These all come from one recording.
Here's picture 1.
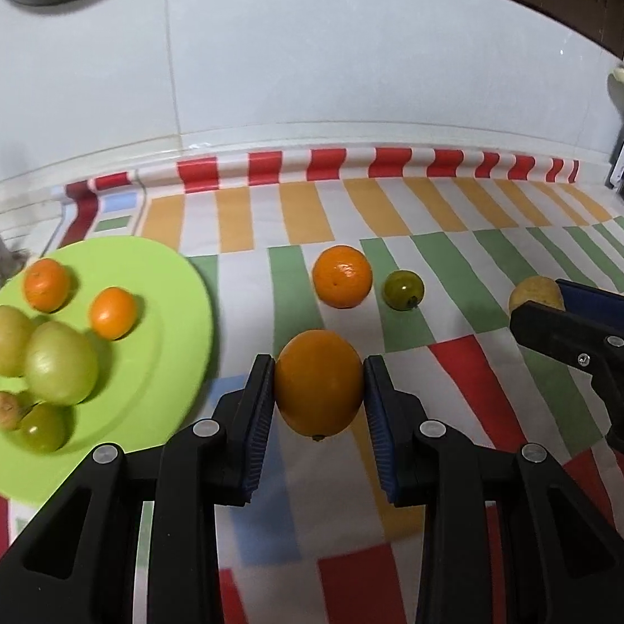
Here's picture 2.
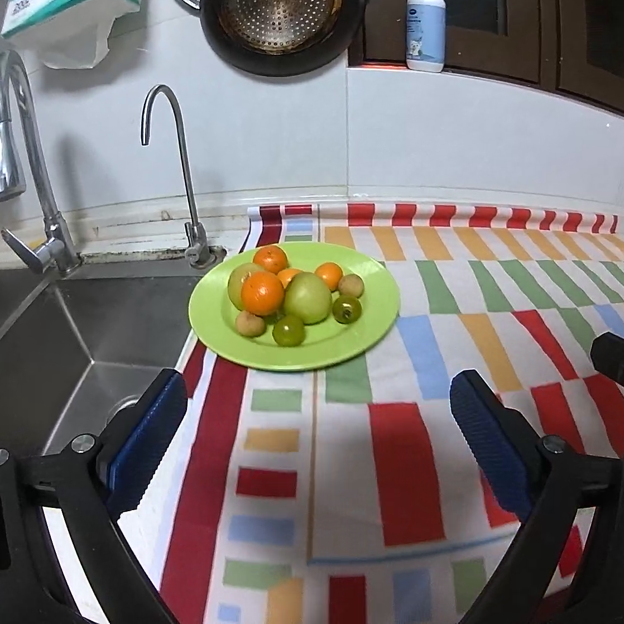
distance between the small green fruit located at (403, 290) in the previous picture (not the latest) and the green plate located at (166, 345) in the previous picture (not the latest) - 6.2 inches
